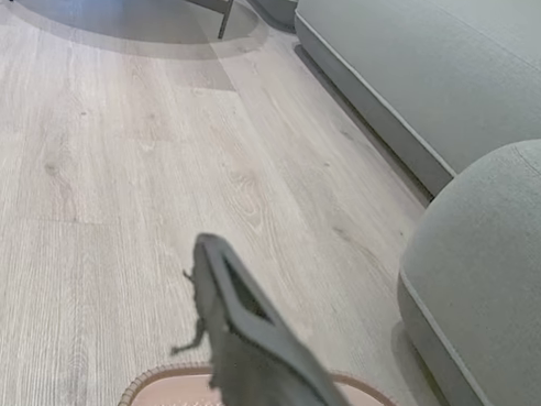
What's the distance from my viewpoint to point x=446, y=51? ~1209 millimeters
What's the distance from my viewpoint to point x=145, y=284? ~809 millimeters
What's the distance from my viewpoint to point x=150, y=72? ~1440 millimeters
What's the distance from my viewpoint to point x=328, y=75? ~1642 millimeters
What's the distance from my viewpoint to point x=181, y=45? ~1651 millimeters
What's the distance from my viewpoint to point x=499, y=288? ~684 millimeters
